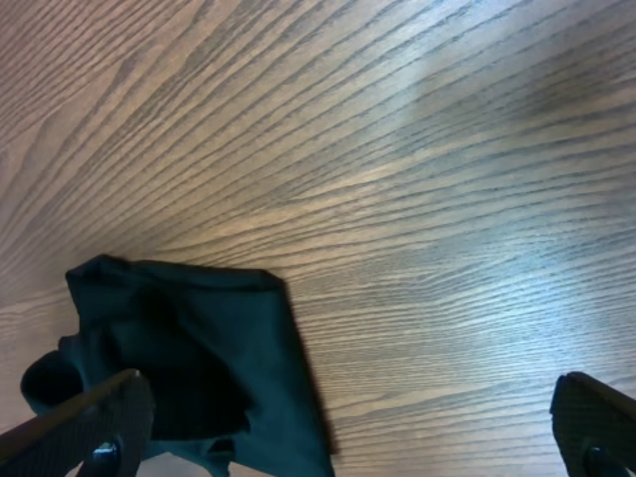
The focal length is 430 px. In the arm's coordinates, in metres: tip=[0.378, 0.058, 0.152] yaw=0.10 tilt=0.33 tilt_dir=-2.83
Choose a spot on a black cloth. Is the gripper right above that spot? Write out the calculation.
Black cloth: at (191, 323)
Spot straight below the gripper: (449, 166)
Error right in the image ≈ -0.178 m
Error up in the image ≈ -0.142 m
Image right, in the arm's axes = (cos(yaw), sin(yaw)) = (cos(0.10), sin(0.10)) = (0.995, 0.100)
Image up, in the arm's axes = (-sin(yaw), cos(yaw)) = (-0.100, 0.995)
Move = error right * image right + error up * image up = -0.178 * (0.995, 0.100) + (-0.142) * (-0.100, 0.995) = (-0.163, -0.159) m
Goal = tip + move = (0.378, 0.058) + (-0.163, -0.159) = (0.215, -0.101) m
Distance to move = sqrt((-0.163)^2 + (-0.159)^2) = 0.228 m
Lined up (within 0.02 m)? 0.228 >= 0.02, so no
